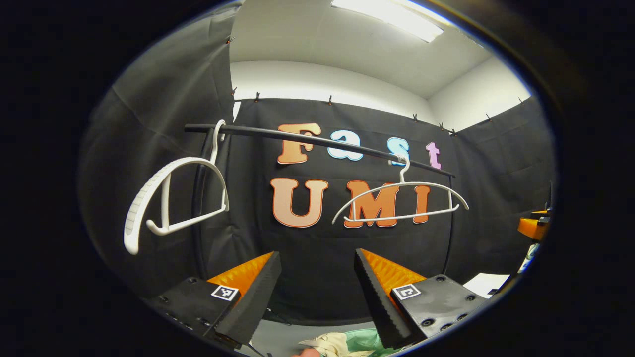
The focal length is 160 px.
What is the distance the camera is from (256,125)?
97.1 cm

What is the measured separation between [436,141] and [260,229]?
1.404m

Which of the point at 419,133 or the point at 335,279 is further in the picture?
the point at 419,133

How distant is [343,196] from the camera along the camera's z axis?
84.4 cm

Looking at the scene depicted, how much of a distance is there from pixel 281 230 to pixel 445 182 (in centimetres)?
114.9

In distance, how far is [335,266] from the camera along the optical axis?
74.6 cm

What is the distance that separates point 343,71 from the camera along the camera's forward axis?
5.268ft

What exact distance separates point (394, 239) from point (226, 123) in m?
1.316

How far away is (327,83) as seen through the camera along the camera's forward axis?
1.481 m

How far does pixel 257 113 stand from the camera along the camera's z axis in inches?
39.12

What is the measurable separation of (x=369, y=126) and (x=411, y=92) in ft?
6.053

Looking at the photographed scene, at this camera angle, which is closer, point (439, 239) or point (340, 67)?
point (439, 239)

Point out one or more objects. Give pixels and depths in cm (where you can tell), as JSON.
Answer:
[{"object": "cream garment", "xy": [330, 343]}, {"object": "green laundry hamper", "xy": [362, 339]}, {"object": "black clothes rail", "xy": [317, 141], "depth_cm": 31.6}]

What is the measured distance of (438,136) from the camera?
0.935 meters

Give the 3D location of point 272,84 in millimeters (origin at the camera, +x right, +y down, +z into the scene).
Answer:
(-452, -1127, 1307)

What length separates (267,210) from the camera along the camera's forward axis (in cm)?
83.0

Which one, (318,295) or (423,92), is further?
(423,92)

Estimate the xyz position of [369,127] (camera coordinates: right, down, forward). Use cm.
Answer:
(37.0, -42.9, 101.4)
